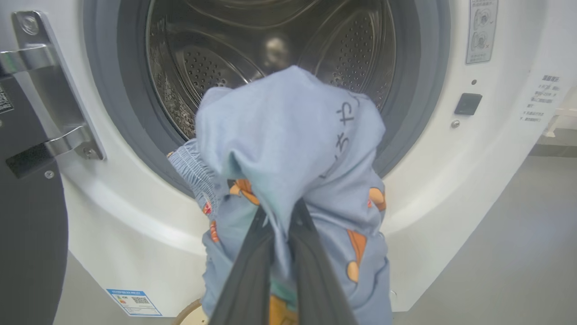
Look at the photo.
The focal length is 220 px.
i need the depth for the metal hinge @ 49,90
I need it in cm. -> Around 18.5 cm.
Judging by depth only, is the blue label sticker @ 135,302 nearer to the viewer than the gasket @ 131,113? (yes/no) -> No.
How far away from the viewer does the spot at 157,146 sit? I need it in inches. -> Around 9.4 in.
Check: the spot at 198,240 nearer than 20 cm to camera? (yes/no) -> No.
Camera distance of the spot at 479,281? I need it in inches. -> Around 21.0 in.
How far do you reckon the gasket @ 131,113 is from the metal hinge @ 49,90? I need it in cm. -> Around 6.8 cm.
